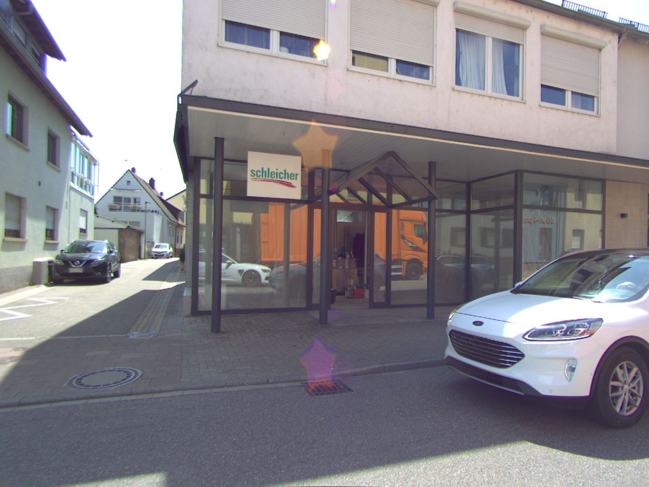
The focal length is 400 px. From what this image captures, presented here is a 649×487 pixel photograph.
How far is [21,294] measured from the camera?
35.4ft

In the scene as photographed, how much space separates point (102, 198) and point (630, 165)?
49.3m

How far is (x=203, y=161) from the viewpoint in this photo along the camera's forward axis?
949cm

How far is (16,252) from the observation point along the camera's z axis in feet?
41.9

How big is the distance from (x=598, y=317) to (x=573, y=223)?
771cm

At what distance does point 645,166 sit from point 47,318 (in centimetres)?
1282

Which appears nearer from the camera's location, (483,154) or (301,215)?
(483,154)

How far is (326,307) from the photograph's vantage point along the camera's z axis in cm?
920

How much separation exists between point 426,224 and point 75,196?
1835cm

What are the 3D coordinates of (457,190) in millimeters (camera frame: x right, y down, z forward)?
(4337, -1645, 12948)

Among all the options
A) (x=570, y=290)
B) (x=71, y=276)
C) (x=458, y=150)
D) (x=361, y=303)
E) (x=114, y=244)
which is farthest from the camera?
(x=114, y=244)

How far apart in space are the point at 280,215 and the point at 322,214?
1.83 m

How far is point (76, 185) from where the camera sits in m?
19.8

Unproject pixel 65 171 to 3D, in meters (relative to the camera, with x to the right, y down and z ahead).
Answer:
(-11.57, -3.08, 18.13)

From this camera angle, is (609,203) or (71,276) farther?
(71,276)

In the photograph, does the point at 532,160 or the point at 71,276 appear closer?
the point at 532,160

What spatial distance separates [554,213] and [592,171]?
1.52 m

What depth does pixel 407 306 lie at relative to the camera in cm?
967

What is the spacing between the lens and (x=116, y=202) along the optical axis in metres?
42.1

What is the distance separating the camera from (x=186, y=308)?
8.51 metres

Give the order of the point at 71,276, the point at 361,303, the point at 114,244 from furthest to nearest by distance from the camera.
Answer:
the point at 114,244, the point at 71,276, the point at 361,303

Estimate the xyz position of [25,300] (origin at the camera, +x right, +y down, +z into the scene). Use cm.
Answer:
(-705, 131, 957)

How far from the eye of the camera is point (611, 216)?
1013cm
